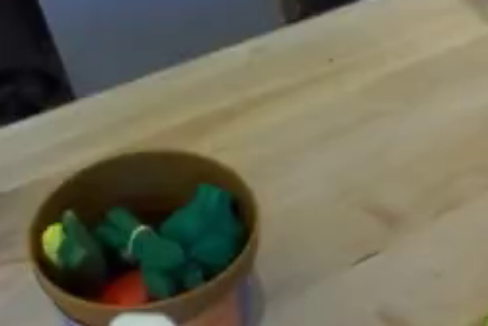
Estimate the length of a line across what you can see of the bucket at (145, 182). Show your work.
Physical size ~ 13.2 cm
Edge pixels: (30, 255), (254, 255)
Size in the image = 254 - 30 = 224 px
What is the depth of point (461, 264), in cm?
54.3
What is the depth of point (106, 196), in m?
0.48
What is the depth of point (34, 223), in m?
0.43
